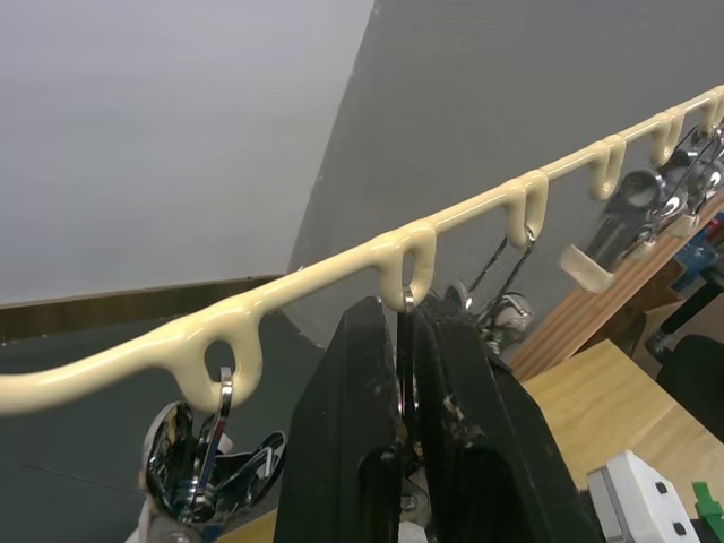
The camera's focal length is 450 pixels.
closest to lens, the metal clip near 404,328 or pixel 354,62	metal clip near 404,328
far object pixel 337,67 vs pixel 255,352	pixel 337,67
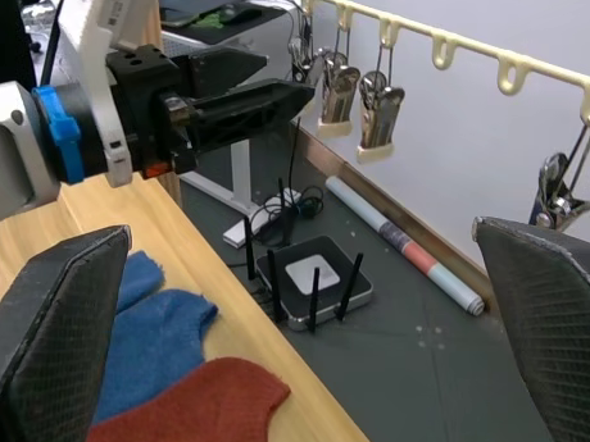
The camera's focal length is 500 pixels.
closest to lens, pixel 85,9 or pixel 500,244	pixel 500,244
far object pixel 182,290 vs pixel 176,379	pixel 182,290
